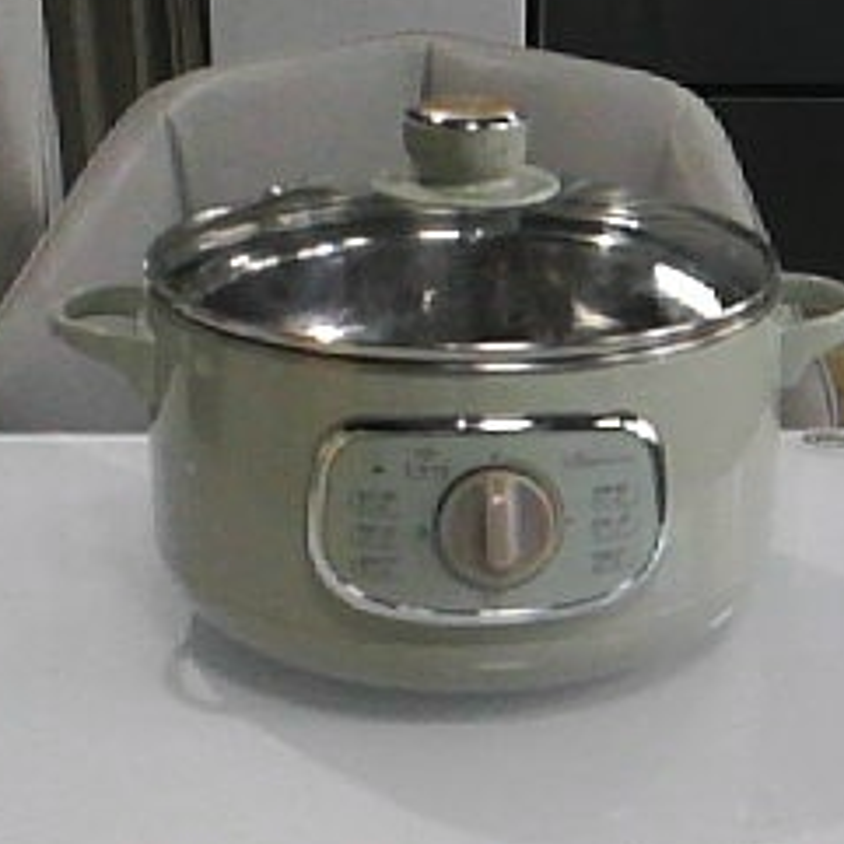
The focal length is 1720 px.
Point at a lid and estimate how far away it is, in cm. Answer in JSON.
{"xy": [506, 267], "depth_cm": 61.6}
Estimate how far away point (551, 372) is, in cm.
56.3
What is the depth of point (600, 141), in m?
1.002
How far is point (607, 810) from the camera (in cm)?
57.5
